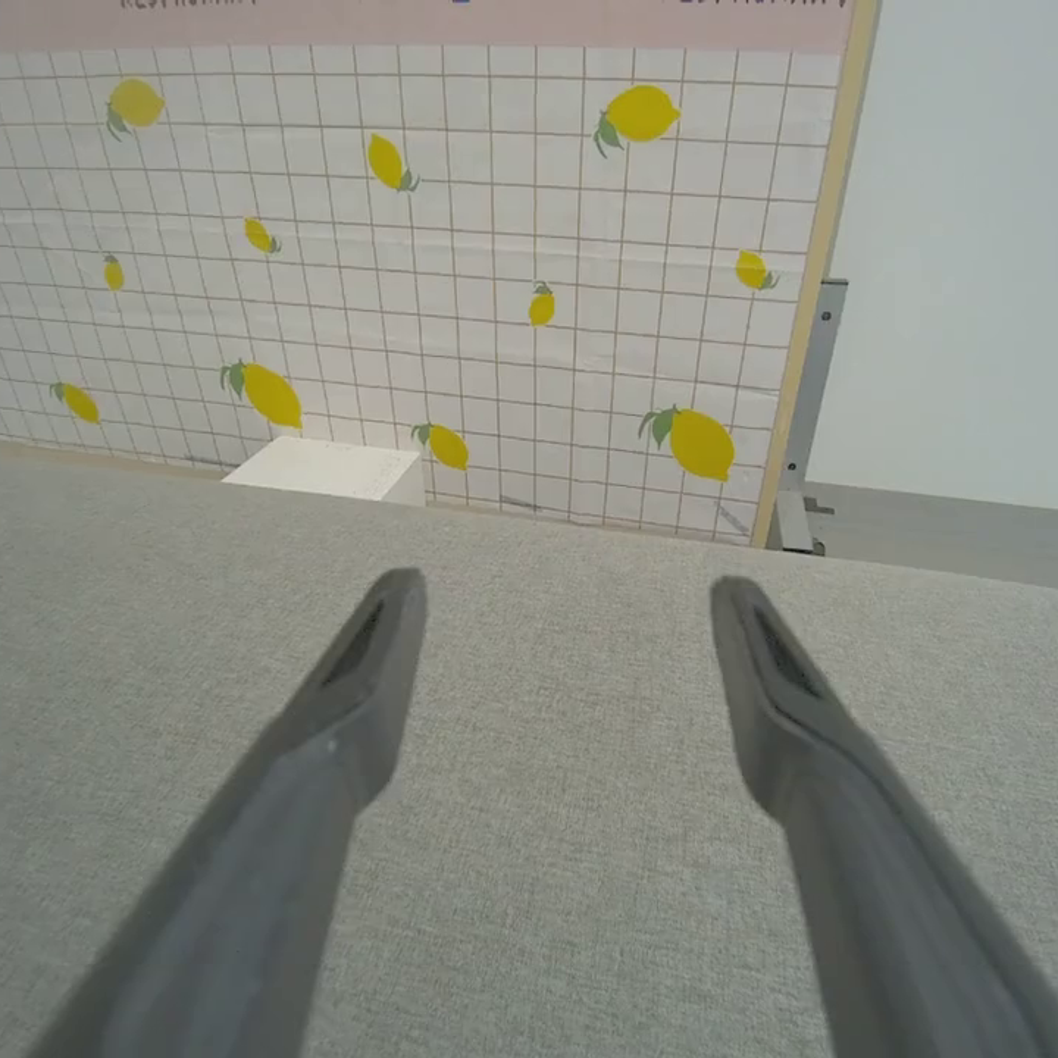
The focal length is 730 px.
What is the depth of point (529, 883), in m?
0.23
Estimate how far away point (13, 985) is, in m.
0.20
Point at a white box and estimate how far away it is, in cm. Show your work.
Location: (329, 468)
Endpoints: (248, 458), (422, 480)
Size in pixels = √((422 − 248)² + (480 − 458)²) = 175 px
Physical size ≈ 24.1 cm
Distance from the camera = focal length × physical size ÷ size in pixels = 730 × 24.1 ÷ 175 = 100.5 cm
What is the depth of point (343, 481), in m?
0.93
